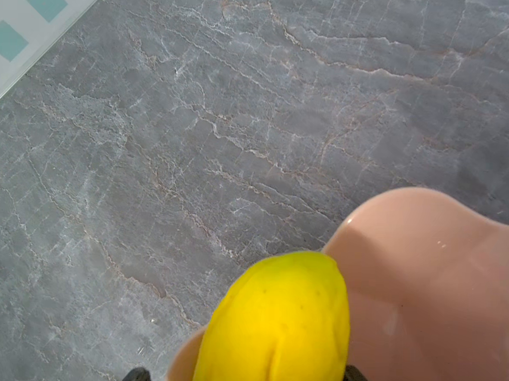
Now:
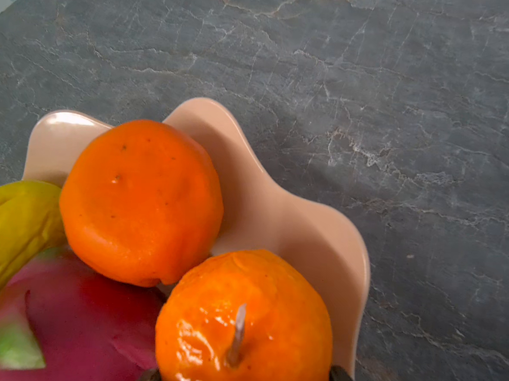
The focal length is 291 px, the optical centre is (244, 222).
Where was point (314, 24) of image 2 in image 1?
out of view
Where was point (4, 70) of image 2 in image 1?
[153, 52]
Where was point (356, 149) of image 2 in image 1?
out of view
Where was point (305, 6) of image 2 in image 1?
out of view
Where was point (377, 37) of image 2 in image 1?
out of view
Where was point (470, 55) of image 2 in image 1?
out of view
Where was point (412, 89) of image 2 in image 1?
out of view
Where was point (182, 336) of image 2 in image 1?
out of view
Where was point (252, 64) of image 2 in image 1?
out of view
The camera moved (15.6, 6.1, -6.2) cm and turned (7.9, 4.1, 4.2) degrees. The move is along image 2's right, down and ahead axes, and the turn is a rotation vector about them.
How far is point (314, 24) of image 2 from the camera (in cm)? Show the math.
Same point in image 1: out of view, so can't triangulate
Estimated depth ≈ 24.5 cm
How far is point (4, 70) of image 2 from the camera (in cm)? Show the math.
Same point in image 1: (153, 52)
Lens distortion: small, but non-square pixels can throw off triangulation
Estimated depth ≈ 30.9 cm
